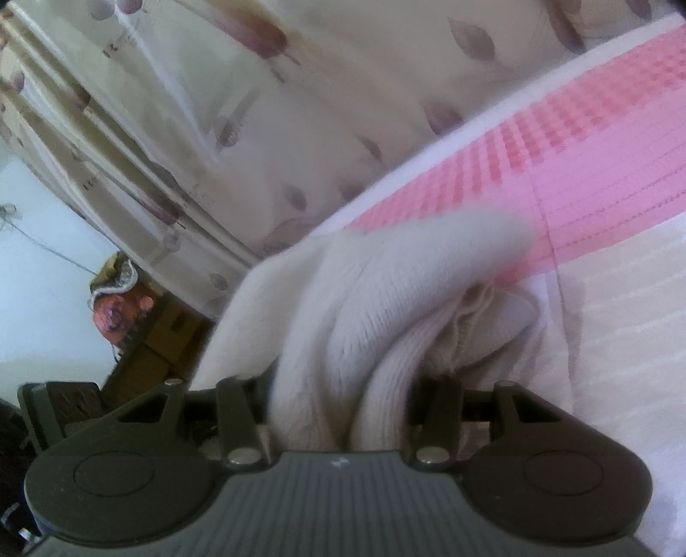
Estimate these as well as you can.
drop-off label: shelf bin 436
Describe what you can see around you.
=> A bunched-up piece of pale, ribbed fabric is right in front of my black gripper, over a bed with a pink and white cover. Behind it hangs a light curtain with a leaf or petal pattern. On the left there is a pale wall and a brown wooden-looking piece of furniture with some colourful things on it.
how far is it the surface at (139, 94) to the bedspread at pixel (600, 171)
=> About 84.1 centimetres.
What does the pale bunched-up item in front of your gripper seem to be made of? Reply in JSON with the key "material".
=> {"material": "knitted fabric"}
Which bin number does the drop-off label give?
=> The label gives bin number 436.
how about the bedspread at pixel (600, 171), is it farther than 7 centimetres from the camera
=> Yes.
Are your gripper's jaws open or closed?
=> Open, with fabric between them.
